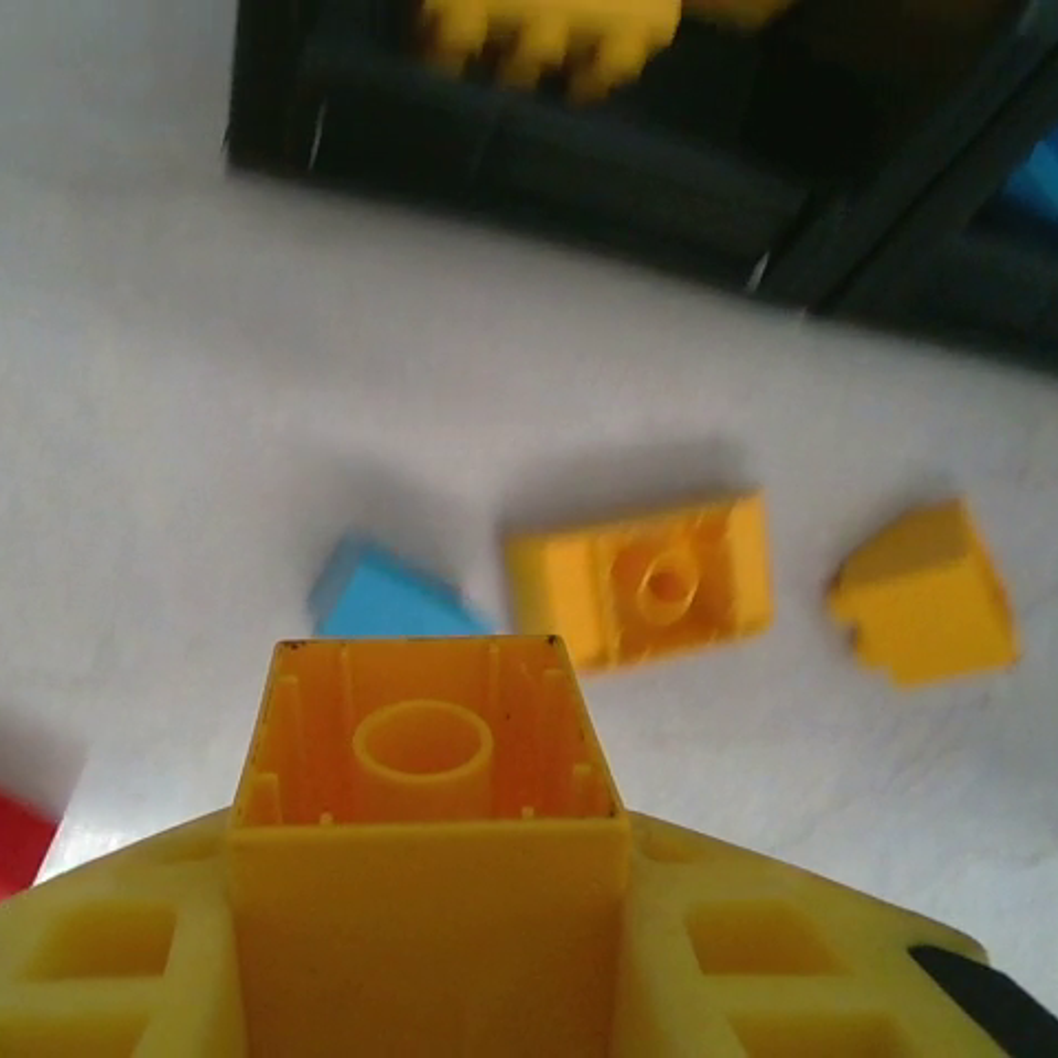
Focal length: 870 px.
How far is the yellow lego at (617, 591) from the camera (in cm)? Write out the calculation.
Actual size ≈ 5.9 cm
Edge pixels: (514, 609), (769, 567)
Size in pixels = sqrt((769 - 514)^2 + (609 - 567)^2) = 258 px
Distance = focal length * actual size / size in pixels = 870 * 5.9 / 258 = 19.9 cm
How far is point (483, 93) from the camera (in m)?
0.147
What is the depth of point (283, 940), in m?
0.066
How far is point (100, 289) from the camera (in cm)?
18.0
